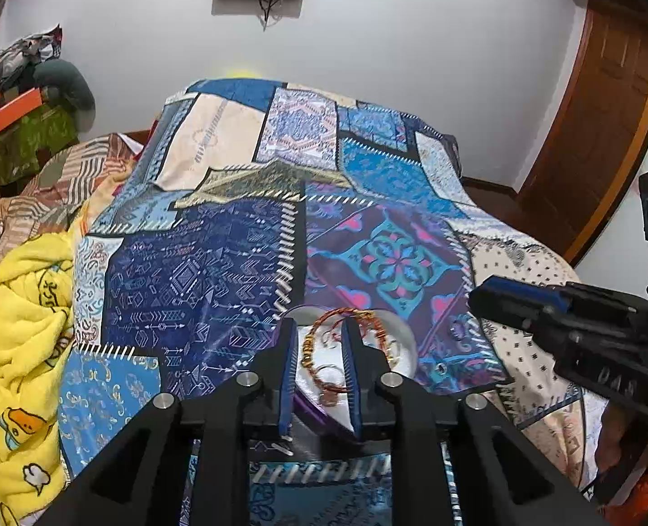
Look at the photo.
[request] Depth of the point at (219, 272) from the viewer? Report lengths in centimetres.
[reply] About 22.5 centimetres from the camera.
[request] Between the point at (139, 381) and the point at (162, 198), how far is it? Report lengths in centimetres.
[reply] Around 23.4 centimetres.
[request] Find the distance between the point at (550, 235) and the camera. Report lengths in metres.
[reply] That's 1.459 metres.
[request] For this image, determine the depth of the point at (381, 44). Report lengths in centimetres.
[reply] 105.9 centimetres.
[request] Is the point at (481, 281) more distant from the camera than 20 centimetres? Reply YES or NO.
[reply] YES
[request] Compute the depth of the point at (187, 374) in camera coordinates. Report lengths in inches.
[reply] 6.8 inches.
